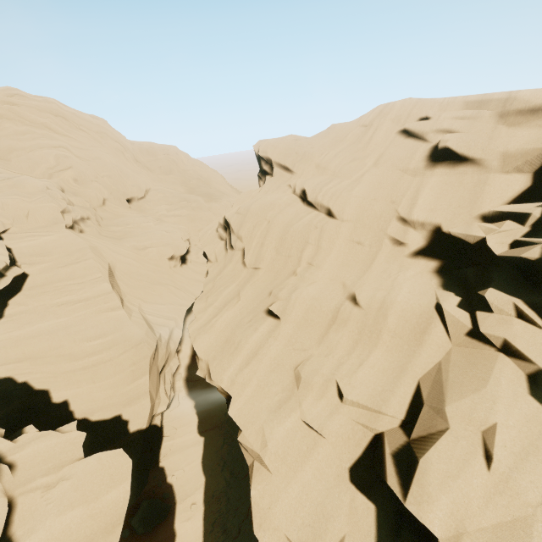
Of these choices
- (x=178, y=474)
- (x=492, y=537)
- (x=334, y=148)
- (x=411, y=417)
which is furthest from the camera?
(x=178, y=474)

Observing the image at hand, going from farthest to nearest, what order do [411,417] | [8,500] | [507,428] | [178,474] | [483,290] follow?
[178,474], [8,500], [483,290], [411,417], [507,428]

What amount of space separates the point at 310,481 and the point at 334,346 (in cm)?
229

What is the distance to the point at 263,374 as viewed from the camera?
5.55m

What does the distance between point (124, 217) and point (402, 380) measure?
30.9 meters

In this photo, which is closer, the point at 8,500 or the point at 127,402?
the point at 8,500

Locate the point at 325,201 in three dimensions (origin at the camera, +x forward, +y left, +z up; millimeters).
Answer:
(8023, -1617, 2043)

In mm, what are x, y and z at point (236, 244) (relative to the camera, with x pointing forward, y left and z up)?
(9414, 1191, 927)

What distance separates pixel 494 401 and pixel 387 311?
82.9 inches

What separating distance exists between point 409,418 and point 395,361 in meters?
0.95

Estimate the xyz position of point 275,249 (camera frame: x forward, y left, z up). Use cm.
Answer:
(818, -14, 65)

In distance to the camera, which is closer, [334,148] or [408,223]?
[408,223]

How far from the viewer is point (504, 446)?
3.04 m

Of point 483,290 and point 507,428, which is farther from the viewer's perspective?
point 483,290

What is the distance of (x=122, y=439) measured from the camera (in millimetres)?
13023

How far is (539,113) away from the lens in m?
5.50

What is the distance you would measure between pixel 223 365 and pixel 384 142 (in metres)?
8.28

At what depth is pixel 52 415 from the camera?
1231 centimetres

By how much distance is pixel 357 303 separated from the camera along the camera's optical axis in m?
5.91

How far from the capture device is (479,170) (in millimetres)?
6051

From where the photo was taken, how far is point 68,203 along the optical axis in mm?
22812

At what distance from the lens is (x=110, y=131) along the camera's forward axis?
33.7 meters

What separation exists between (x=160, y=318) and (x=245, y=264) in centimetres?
1503
